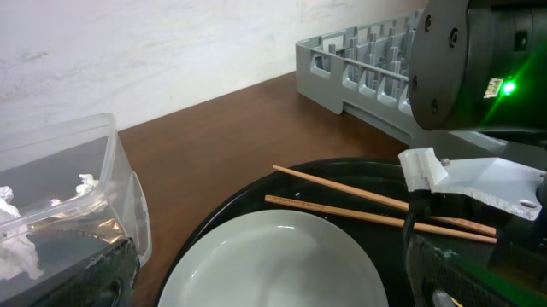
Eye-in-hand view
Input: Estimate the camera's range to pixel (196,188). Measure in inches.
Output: 15.7 in
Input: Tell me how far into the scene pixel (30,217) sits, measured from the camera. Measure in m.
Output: 0.222 m
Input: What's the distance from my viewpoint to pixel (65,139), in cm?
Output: 36.7 cm
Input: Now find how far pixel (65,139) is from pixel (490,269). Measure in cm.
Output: 46.5 cm
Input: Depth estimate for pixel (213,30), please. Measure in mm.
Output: 592 mm
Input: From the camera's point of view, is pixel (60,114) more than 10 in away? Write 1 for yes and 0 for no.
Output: 1
